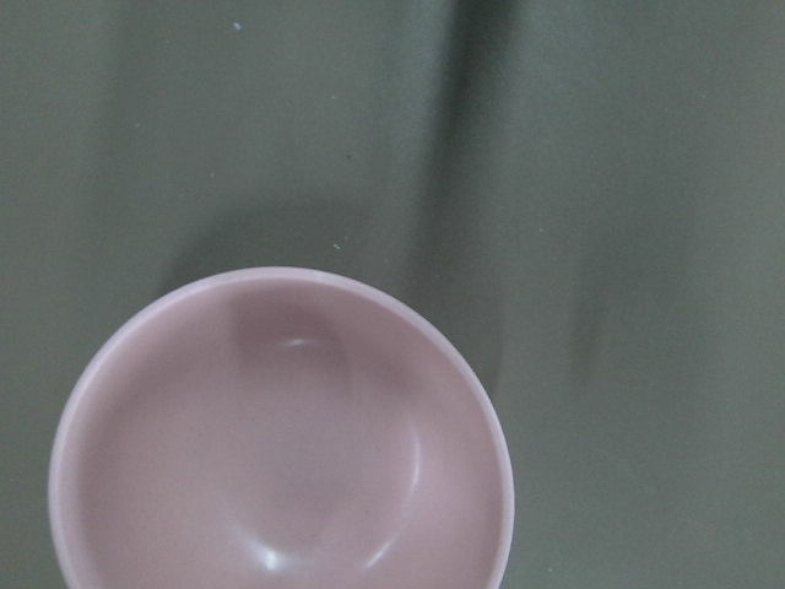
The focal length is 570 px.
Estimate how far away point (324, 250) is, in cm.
21.2
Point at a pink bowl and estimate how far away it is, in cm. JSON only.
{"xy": [276, 430], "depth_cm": 21.0}
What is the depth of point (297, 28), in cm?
21.0
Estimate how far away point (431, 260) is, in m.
0.211
